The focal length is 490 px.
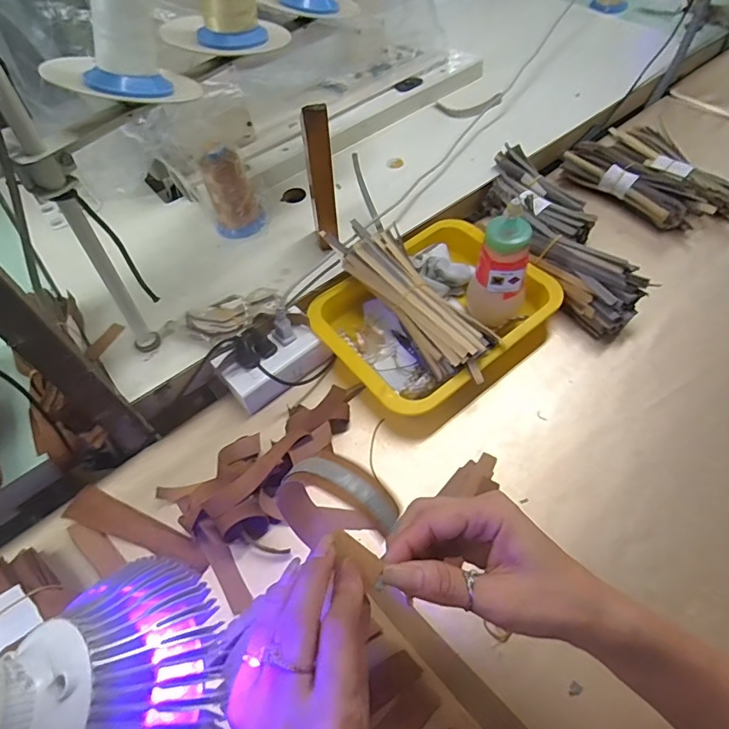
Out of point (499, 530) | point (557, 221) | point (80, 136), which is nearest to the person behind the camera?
point (499, 530)

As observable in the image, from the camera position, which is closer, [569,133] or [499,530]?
[499,530]

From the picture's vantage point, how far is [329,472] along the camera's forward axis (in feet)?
0.701

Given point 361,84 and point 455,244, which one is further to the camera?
point 361,84

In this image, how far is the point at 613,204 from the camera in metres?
0.683

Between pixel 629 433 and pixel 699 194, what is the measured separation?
34.5 centimetres

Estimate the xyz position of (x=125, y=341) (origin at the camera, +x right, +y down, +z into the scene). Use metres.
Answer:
(-0.279, -0.027, 0.570)

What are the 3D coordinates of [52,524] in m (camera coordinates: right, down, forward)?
(-0.312, 0.160, 0.488)

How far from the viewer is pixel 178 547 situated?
46.3cm

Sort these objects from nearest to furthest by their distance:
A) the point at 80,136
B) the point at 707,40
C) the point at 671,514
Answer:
the point at 80,136 < the point at 671,514 < the point at 707,40

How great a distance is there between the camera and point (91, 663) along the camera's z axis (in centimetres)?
15.9

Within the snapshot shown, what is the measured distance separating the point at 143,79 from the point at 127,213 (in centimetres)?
30.6

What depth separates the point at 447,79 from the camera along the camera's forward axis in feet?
2.680

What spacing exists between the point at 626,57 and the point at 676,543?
3.209 feet

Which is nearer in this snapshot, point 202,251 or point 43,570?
point 43,570

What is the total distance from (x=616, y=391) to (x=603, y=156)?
357mm

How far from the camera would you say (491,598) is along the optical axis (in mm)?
253

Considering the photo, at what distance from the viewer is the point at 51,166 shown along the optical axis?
1.301 ft

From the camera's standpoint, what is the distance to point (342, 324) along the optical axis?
59.3 cm

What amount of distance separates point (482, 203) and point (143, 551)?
0.613 m

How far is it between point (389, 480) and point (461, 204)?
1.417 ft

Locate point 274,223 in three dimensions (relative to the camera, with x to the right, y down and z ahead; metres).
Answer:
(-0.124, -0.195, 0.674)

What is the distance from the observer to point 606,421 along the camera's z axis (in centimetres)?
51.1
